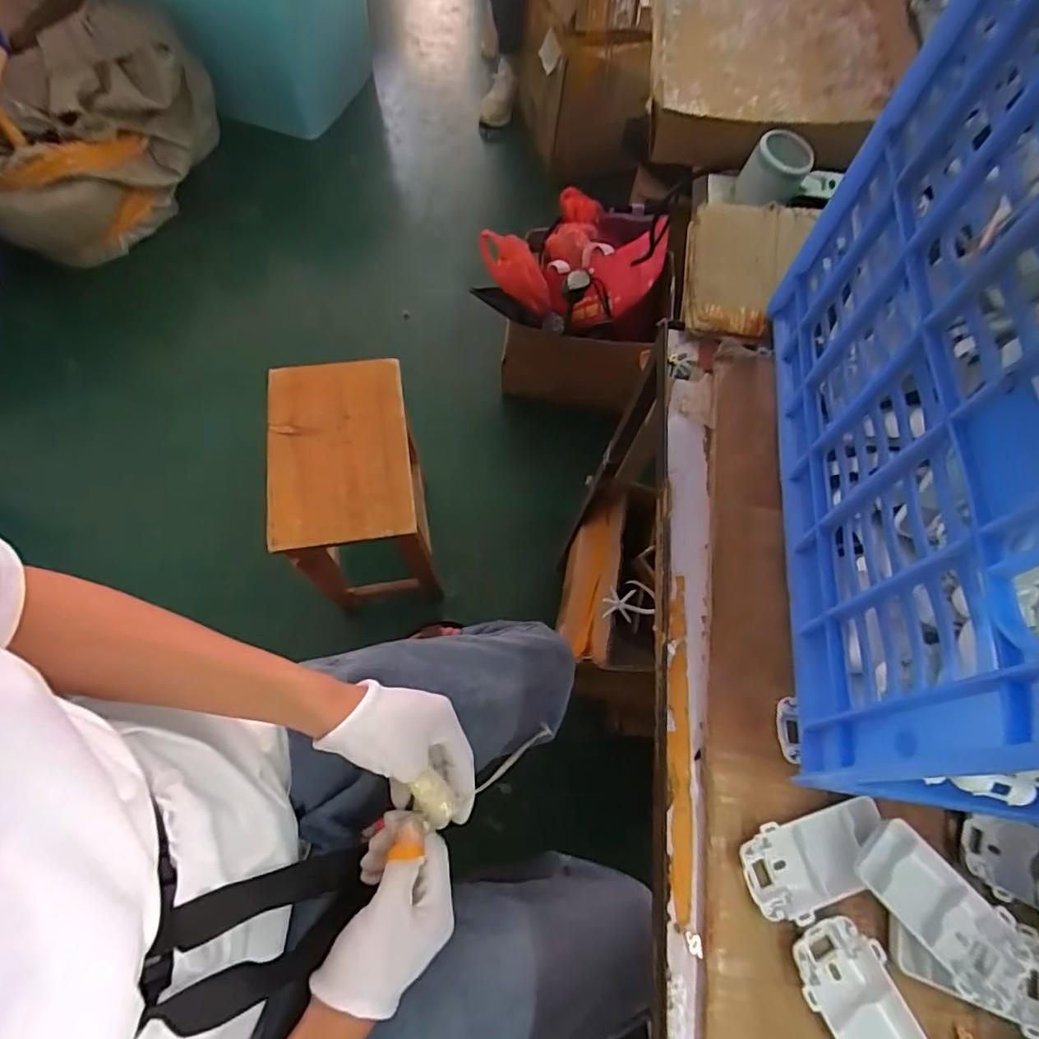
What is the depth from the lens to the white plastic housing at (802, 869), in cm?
34.0
